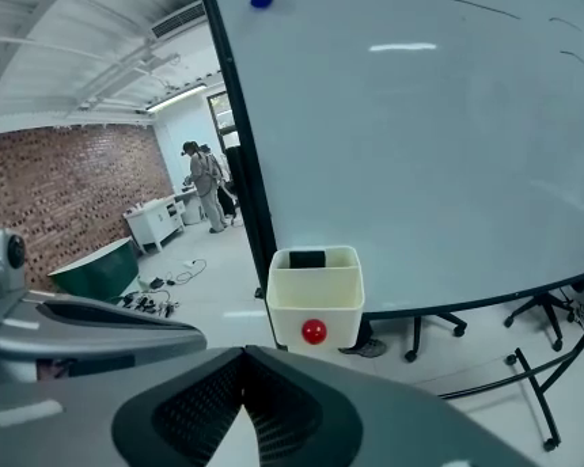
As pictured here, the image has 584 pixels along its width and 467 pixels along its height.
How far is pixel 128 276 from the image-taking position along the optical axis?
2466 mm

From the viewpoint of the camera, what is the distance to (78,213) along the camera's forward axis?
2441mm

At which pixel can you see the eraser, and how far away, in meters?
[306,259], 0.299 meters

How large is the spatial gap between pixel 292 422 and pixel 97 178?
4820 mm

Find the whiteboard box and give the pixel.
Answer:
[315, 297]

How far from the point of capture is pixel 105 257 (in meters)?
2.11

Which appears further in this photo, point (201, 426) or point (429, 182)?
point (429, 182)

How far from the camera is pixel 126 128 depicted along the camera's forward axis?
11.375ft

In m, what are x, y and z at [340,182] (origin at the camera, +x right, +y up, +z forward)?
(0.063, 0.065, 0.266)

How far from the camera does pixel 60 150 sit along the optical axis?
204.6 cm

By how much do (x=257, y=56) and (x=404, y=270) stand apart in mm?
350

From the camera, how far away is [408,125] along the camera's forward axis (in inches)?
8.80

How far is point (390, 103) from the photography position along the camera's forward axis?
8.58 inches

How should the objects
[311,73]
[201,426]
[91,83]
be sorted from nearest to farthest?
[201,426]
[311,73]
[91,83]

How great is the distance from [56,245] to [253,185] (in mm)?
4155

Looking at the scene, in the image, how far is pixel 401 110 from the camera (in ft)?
0.72

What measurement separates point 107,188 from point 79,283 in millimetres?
2364

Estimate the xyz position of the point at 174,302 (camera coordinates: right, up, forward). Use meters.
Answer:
(-1.299, -0.780, 1.969)

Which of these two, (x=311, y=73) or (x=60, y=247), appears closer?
(x=311, y=73)
